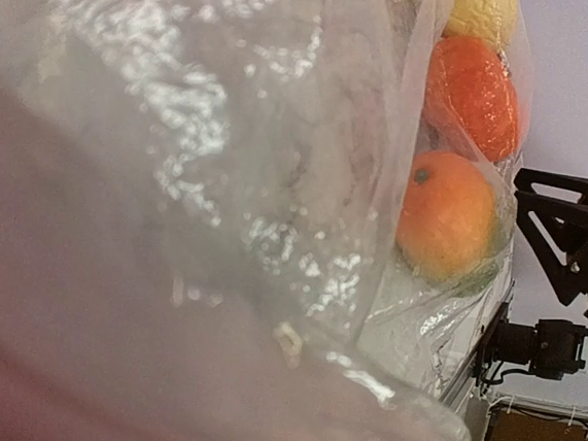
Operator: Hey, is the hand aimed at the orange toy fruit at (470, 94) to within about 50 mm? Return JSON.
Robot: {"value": false}
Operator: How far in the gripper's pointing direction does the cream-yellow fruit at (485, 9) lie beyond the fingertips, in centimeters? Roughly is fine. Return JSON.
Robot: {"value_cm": 14}
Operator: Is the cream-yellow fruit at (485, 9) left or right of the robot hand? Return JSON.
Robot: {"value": "right"}
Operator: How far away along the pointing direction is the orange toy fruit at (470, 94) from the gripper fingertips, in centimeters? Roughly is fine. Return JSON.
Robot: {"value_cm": 12}
